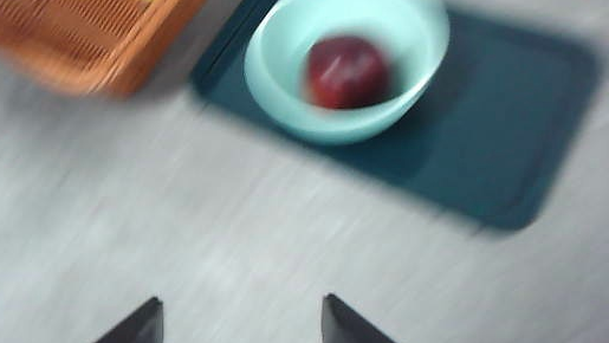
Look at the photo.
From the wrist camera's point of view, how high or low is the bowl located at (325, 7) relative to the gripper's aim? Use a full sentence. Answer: In the end effector frame, the vertical misalignment between the approach axis and the bowl is 2 inches up.
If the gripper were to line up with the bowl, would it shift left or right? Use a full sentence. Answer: For alignment with the bowl, the direction of travel is right.
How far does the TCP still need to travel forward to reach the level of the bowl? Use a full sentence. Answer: The approach-axis offset between the TCP and the bowl is 12 inches.
